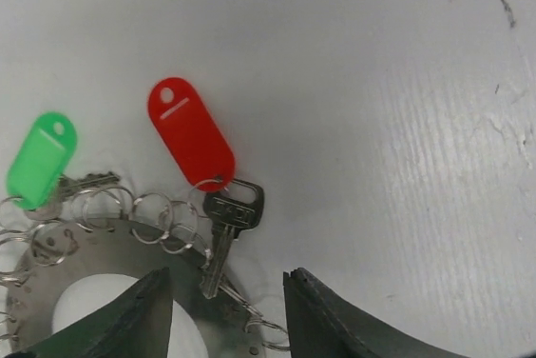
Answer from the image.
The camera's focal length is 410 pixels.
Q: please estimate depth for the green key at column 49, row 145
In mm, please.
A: It's 185 millimetres away.
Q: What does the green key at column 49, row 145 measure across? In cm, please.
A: Looks like 2.2 centimetres.
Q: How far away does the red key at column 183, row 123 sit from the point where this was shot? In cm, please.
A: Close to 16.7 centimetres.
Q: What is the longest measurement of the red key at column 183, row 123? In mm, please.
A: It comes to about 50 millimetres.
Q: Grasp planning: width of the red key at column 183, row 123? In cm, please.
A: About 2.2 centimetres across.
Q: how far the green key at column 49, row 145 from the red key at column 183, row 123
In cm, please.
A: Straight line: 6.6 centimetres.
